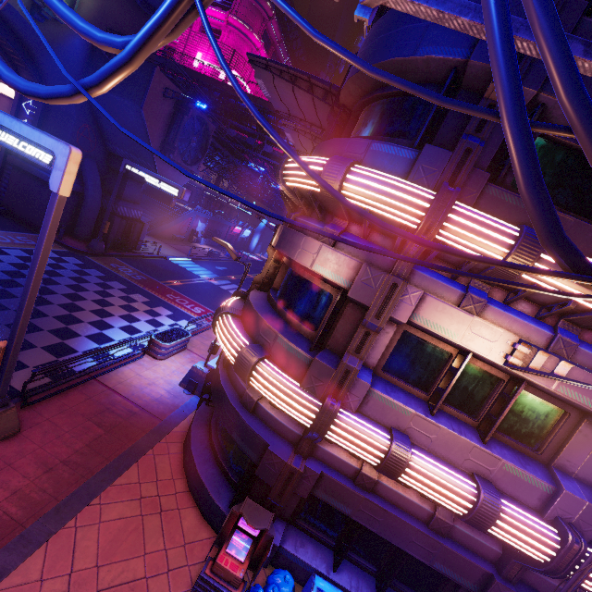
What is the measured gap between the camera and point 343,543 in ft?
24.4

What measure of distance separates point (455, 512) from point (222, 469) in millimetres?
5822

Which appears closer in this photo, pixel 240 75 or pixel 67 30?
pixel 67 30

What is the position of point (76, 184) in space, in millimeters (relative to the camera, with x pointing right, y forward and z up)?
(-16467, 22188, 8355)

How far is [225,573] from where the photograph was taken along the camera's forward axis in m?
6.08

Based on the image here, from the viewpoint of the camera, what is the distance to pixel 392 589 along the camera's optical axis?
291 inches

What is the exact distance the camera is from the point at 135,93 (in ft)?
62.9

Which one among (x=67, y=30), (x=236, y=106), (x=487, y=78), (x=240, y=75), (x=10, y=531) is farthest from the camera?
(x=240, y=75)

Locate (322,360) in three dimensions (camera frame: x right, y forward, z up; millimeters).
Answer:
(566, 6352, -1379)

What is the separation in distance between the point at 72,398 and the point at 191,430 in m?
3.88

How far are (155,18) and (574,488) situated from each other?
33.8ft

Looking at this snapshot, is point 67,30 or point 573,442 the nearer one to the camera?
point 573,442

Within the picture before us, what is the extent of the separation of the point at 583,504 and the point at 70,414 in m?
12.6

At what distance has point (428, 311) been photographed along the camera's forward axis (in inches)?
239

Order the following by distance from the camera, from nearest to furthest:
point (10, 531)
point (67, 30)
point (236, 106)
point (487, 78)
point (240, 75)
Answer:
1. point (487, 78)
2. point (10, 531)
3. point (67, 30)
4. point (236, 106)
5. point (240, 75)

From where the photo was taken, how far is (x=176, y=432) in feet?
32.7

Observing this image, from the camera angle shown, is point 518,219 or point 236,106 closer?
point 518,219

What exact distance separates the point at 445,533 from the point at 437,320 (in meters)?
4.87

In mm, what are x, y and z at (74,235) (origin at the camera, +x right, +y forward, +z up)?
(-17389, 23234, 4756)

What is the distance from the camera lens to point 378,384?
21.9 feet

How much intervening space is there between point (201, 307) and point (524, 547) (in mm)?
20497

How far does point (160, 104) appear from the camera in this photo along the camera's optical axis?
797 inches

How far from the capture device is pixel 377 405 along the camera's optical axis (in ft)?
21.2
